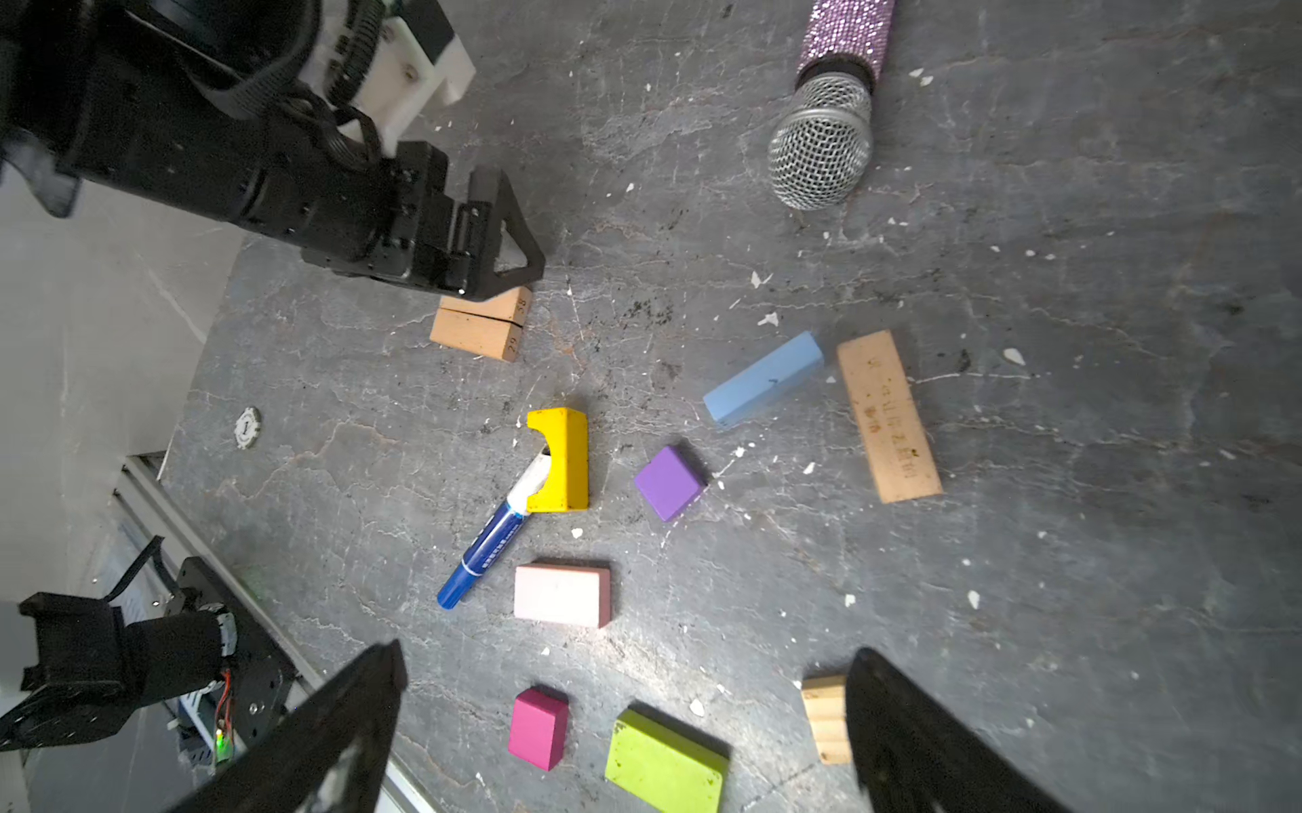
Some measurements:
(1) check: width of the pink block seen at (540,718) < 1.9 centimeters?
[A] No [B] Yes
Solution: A
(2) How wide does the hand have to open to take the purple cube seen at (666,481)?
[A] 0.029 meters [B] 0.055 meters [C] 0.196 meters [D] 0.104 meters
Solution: A
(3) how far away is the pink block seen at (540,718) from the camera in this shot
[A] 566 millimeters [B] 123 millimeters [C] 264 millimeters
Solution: C
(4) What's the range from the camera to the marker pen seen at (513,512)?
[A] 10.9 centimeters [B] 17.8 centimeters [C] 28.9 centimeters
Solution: C
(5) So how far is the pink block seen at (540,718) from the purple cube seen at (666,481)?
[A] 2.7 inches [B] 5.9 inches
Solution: B
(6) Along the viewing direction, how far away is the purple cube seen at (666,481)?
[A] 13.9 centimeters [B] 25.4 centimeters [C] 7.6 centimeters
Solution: B
